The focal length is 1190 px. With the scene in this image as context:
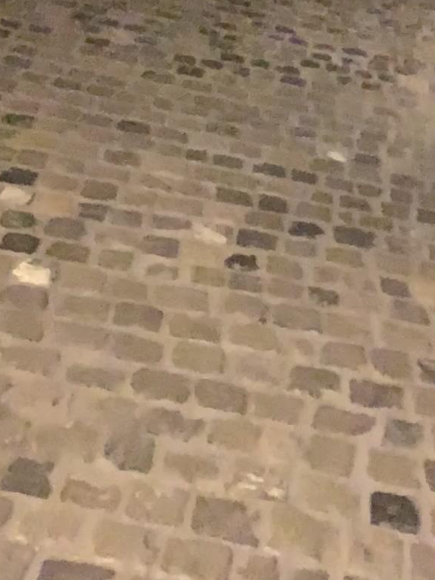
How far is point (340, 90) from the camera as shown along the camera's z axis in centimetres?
371

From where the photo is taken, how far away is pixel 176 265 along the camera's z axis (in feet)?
8.45

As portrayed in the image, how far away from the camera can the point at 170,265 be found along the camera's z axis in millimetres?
2572

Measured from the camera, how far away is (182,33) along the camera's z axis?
13.0ft

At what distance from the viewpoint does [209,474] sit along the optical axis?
78.1 inches

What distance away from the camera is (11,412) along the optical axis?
204cm

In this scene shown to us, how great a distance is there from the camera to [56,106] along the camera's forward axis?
3.26 meters

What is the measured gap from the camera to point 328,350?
2382 mm

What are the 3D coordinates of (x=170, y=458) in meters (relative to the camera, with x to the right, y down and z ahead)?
(-0.08, 0.28, 2.00)

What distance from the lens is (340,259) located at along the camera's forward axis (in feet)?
8.93
